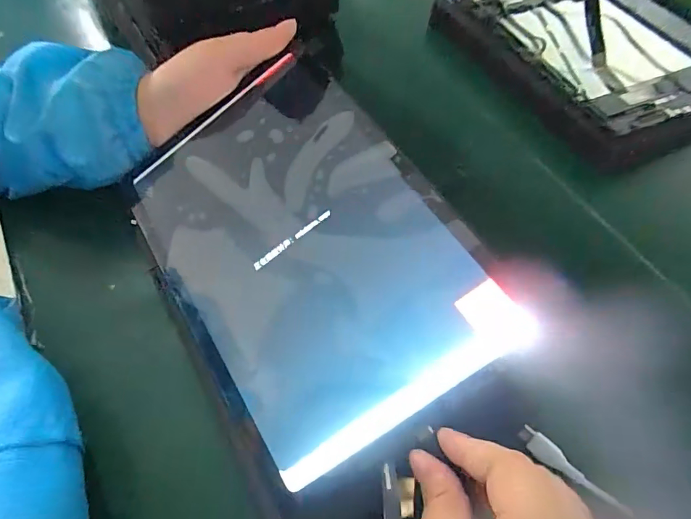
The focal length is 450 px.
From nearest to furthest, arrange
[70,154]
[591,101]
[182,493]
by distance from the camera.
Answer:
1. [182,493]
2. [70,154]
3. [591,101]

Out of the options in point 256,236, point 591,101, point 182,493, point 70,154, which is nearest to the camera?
point 182,493

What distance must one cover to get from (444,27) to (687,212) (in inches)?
11.13

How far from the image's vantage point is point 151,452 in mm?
229

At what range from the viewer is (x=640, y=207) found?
0.438 meters

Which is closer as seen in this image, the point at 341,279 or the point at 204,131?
the point at 341,279

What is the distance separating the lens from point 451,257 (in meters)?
0.227

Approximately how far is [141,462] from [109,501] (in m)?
0.023

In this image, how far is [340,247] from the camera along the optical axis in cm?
24.5

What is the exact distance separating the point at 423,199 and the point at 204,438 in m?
0.170

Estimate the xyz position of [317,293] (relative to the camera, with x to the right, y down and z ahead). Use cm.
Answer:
(-1.6, 1.9, 23.8)

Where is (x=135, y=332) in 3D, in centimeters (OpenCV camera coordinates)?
(-13.2, 4.6, 27.0)

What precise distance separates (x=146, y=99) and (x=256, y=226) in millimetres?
118

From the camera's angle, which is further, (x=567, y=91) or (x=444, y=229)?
(x=567, y=91)

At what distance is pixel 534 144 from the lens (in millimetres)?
406

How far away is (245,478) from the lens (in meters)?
0.214

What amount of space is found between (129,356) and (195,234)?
0.280ft

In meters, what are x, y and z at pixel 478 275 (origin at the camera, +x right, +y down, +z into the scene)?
(0.062, 0.008, 0.222)

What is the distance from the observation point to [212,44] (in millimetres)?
289

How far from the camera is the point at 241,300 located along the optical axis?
0.249m

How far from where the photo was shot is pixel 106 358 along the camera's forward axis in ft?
0.868

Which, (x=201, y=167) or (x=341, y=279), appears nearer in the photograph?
(x=341, y=279)

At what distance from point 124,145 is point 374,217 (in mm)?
181
